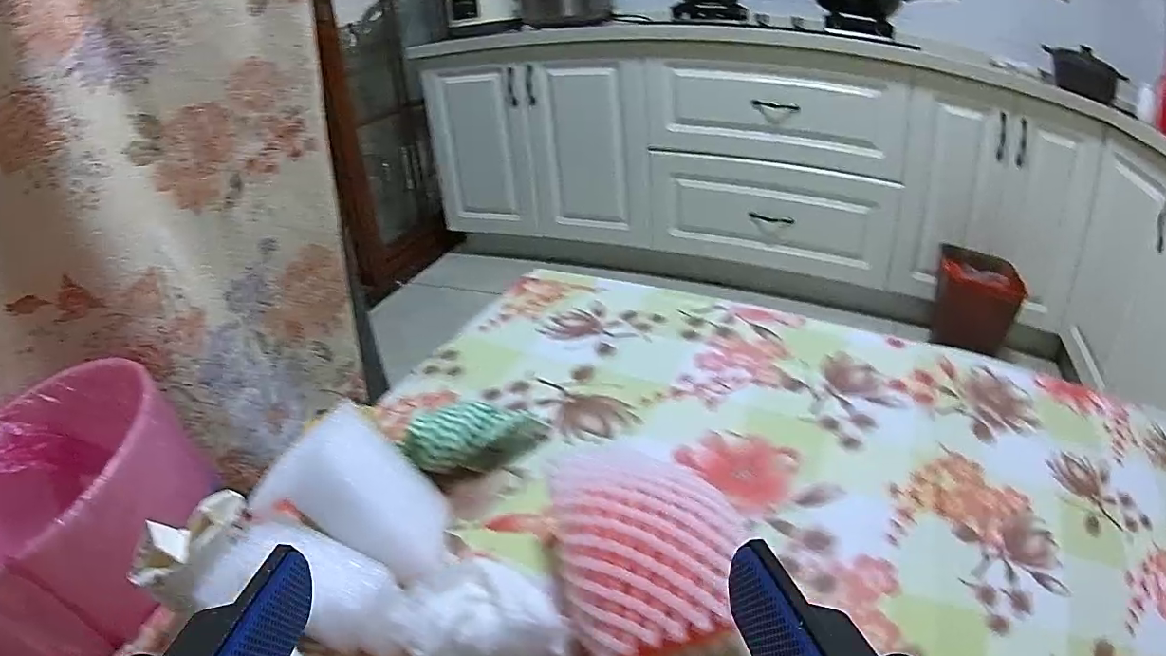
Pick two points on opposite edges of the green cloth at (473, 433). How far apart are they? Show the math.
Physical size ≈ 4.2 cm
Endpoints: (473, 400), (475, 471)
Size in the image = √((475 − 473)² + (471 − 400)²) = 71 px
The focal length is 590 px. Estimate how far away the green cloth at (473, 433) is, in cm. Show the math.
Depth = focal length × physical size ÷ size in the image = 590 × 4.2 ÷ 71 = 34.9 cm
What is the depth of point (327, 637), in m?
0.242
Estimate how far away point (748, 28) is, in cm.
118.7
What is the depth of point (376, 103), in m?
1.902
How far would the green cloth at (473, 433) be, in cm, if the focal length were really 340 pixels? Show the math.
Depth = focal length × physical size ÷ size in the image = 340 × 4.2 ÷ 71 = 20.1 cm
